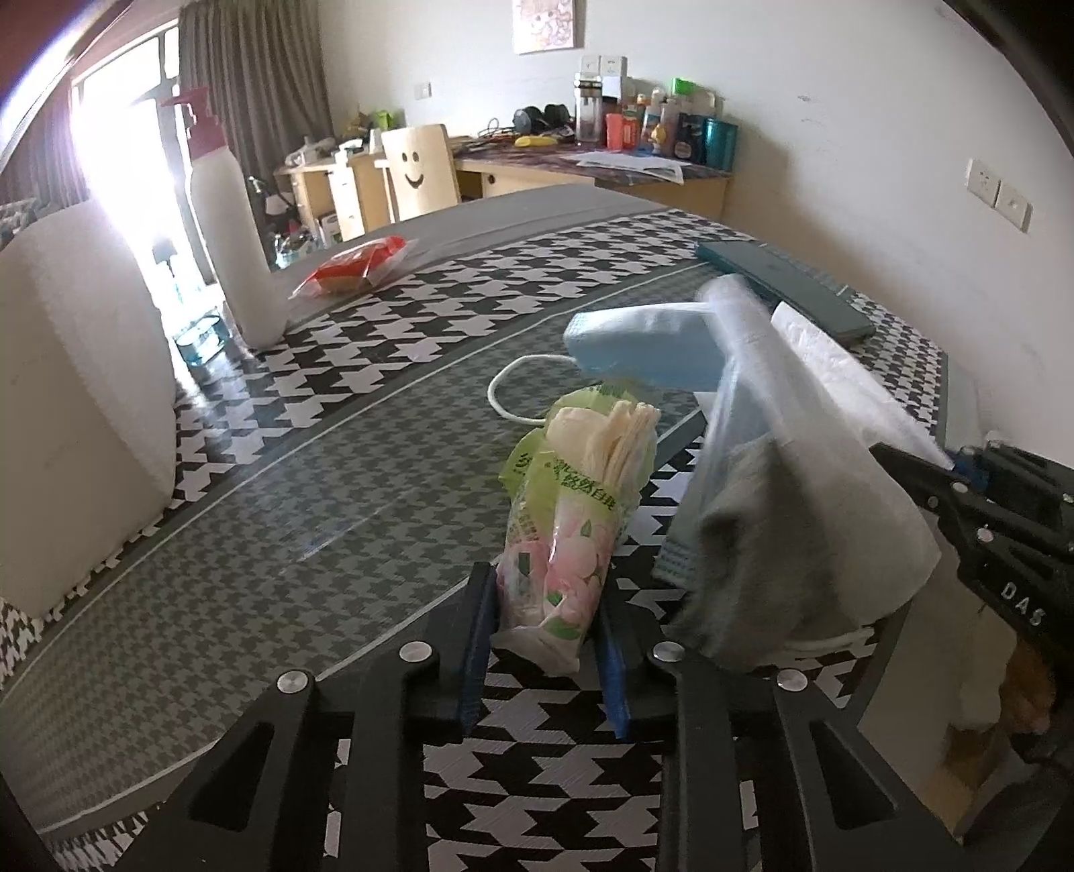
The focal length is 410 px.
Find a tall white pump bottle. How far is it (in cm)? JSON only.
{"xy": [225, 221], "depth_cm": 15.9}
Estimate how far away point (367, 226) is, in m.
1.402
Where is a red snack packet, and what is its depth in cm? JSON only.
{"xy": [355, 264], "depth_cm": 25.7}
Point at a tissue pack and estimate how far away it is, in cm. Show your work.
Location: (576, 496)
Opposite edges: (510, 498), (621, 540)
Size in pixels = √((621 − 510)² + (540 − 498)²) = 119 px
Real size ≈ 3.0 cm
Distance from the camera = focal length × real size / size in pixels = 410 × 3.0 / 119 = 10.3 cm
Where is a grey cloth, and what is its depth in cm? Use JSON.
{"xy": [745, 530], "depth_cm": 7.9}
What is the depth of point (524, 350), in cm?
21.2
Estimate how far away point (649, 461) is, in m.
0.114
